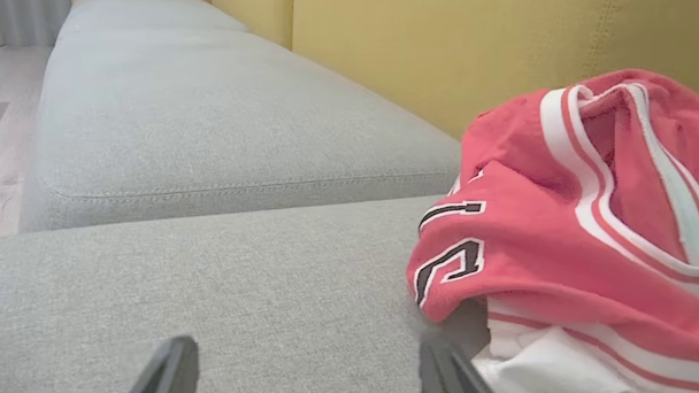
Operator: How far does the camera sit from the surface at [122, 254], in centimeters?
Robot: About 34.6cm.
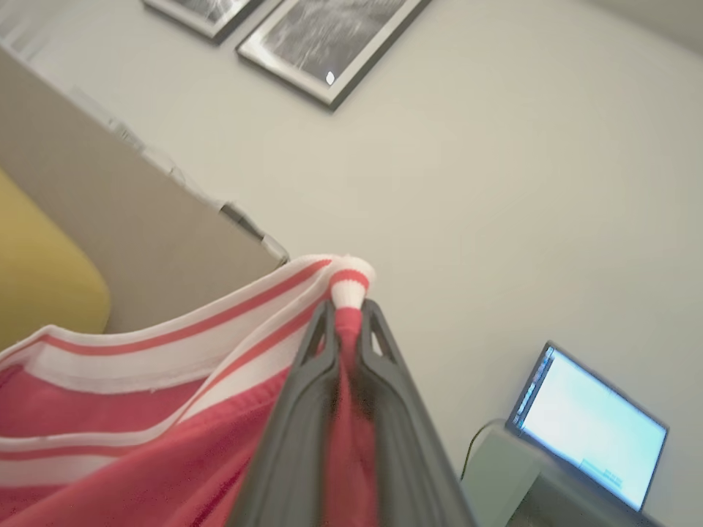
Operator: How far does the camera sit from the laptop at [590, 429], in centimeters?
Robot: About 68.8cm.
